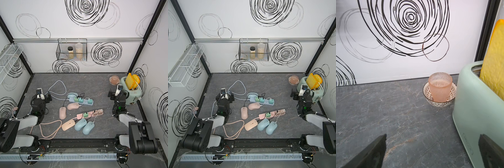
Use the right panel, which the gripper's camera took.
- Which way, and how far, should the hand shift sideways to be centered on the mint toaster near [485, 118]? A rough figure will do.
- Close to 7 centimeters to the right.
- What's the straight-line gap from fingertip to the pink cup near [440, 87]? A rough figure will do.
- 18 centimeters in a straight line.
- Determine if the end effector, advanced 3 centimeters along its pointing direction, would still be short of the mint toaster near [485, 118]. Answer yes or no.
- yes
